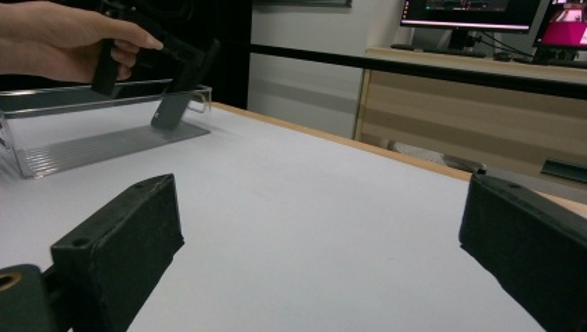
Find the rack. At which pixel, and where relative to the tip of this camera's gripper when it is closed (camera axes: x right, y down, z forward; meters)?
(83, 148), offset (-0.263, -0.027, 0.251)

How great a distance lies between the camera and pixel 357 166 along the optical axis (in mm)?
428

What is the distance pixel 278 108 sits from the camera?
1.843 metres

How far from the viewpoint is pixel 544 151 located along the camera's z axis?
1190mm

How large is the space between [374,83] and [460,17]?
57.9 centimetres

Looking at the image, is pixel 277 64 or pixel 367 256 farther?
pixel 277 64

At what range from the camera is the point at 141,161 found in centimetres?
39.1

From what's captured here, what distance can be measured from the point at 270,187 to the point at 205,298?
0.166 metres

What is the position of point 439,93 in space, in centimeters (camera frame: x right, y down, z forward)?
(65.8, -32.5, 134.3)

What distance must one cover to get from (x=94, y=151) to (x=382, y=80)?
1.356 metres

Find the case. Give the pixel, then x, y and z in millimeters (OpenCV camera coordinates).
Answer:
[173,107], at (-173, -85, 438)

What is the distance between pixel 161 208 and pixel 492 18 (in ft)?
6.118

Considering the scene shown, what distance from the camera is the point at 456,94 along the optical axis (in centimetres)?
130.7

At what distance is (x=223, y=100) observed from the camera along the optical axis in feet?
5.280

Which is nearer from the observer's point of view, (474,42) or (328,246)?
(328,246)

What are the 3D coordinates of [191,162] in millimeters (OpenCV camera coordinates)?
(-133, -4, 396)

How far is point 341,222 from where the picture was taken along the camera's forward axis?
297mm

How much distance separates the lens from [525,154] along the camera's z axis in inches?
48.61

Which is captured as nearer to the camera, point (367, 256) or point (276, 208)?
point (367, 256)
